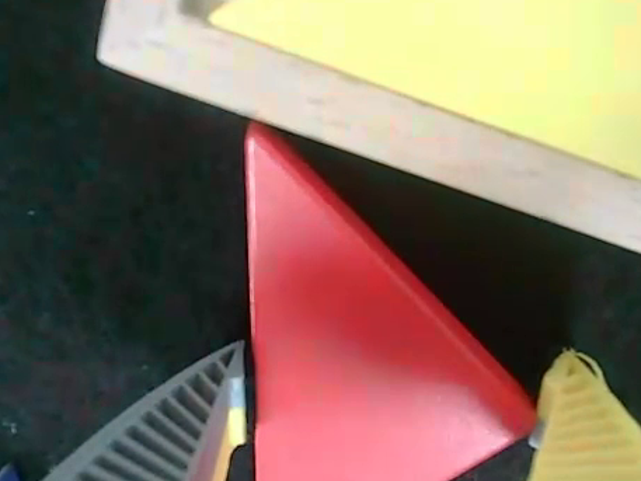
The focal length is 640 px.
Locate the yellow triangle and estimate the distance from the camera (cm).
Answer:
(525, 35), 8.8 cm

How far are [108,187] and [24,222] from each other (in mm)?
16

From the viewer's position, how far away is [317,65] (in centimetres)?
8.8

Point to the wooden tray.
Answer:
(413, 131)

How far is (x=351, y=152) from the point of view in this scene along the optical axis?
0.101m

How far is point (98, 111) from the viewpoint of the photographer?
0.321 ft

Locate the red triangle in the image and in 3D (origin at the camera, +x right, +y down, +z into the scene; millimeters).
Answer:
(344, 411), at (4, 29, 107)

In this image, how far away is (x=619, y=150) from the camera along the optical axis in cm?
9.4

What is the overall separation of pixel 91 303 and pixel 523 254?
74 mm

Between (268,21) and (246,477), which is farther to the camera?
(246,477)

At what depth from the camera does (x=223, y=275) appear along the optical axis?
4.25 inches

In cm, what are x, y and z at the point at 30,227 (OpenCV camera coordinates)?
(-4.9, -0.2, 10.5)

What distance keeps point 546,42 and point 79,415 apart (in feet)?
0.334

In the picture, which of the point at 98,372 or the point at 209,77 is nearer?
the point at 209,77

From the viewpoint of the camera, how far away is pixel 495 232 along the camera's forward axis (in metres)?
0.105

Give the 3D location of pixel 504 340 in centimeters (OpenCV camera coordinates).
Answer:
(3.2, 1.7, 11.3)

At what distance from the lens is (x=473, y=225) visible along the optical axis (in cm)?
10.5

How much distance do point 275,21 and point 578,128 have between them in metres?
0.045

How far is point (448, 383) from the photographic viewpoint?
0.336 ft
